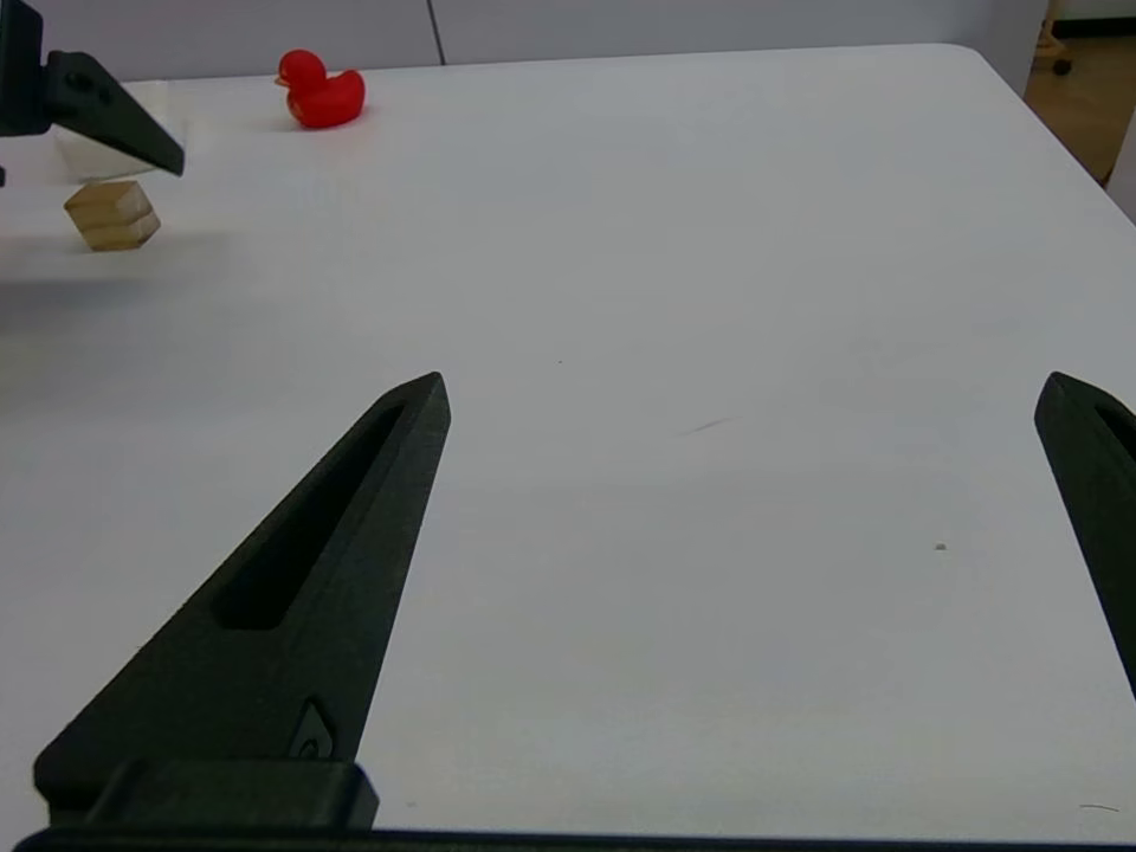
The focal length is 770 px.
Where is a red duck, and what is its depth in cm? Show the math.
Pixel: (320, 91)
Edge pixels: (303, 128), (327, 71)
Apparent span = sqrt((327 - 303)^2 + (128 - 71)^2) = 62 px
True span: about 4.6 cm
Distance = focal length * true span / apparent span = 770 * 4.6 / 62 = 57.1 cm
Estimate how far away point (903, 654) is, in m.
0.26
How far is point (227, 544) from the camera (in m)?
0.29
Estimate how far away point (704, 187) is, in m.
0.50
